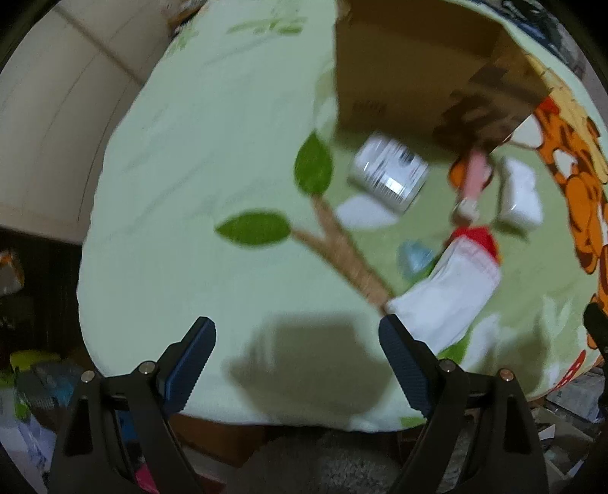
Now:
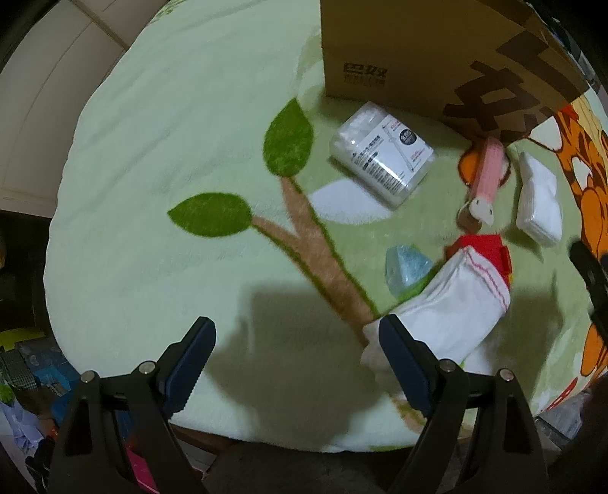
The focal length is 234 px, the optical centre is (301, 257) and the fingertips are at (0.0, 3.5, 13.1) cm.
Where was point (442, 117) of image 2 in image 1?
[432, 138]
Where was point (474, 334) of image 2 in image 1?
[473, 303]
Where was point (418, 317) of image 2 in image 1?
[425, 293]
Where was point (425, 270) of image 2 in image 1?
[428, 259]
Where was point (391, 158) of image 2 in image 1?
[395, 176]
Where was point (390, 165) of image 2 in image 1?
[395, 181]
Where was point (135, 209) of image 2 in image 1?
[180, 227]
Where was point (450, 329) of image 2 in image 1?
[453, 299]
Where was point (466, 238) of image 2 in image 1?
[458, 231]
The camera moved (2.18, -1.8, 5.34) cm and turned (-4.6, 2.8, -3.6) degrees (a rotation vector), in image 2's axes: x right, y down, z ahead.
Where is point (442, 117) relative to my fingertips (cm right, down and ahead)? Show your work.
Match in image 1: (432, 138)
Lens distortion: too large to triangulate
Depth: about 17.3 cm
Right of the camera: about 14.3 cm
Down from the camera: about -14.2 cm
Offset = (right, down, depth) - fingertips = (14.3, -14.2, 17.3) - (0.0, 3.5, 13.1) = (14.3, -17.7, 4.2) cm
Would the fingertips close on that exact spot? no
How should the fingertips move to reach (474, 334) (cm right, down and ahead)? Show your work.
Match in image 1: (473, 303)
Lens distortion: too large to triangulate
Depth: about 13.8 cm
Right of the camera: about 13.5 cm
Down from the camera: about 6.0 cm
Offset = (right, down, depth) - fingertips = (13.5, 6.0, 13.8) - (0.0, 3.5, 13.1) = (13.5, 2.5, 0.7) cm
Would the fingertips close on that exact spot? no
